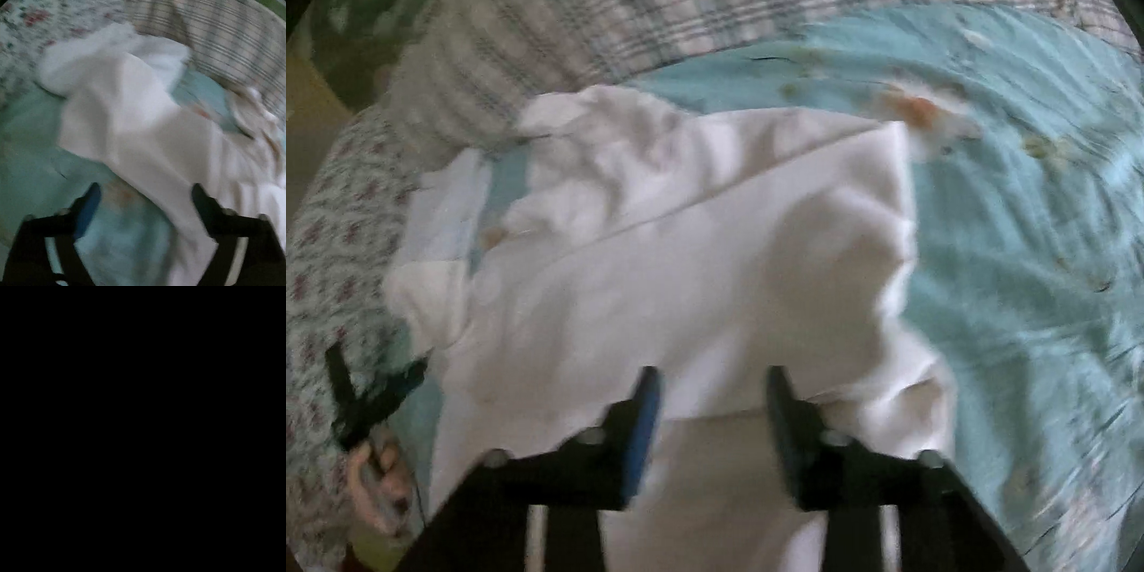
[INFO] the surface at 98,174 depth: 18 cm
[INFO] camera distance difference the surface at 167,111 vs the surface at 85,94: 5 cm
[INFO] farther from lens, the surface at 173,110 or the surface at 127,202: the surface at 173,110
[INFO] sensor-to-surface at 148,234 distance: 14 cm
[INFO] the surface at 239,209 range from camera: 17 cm
[INFO] 3D distance between the surface at 167,111 and the surface at 85,94: 14 cm
[INFO] the surface at 127,202 to the surface at 239,209 straight line: 19 cm
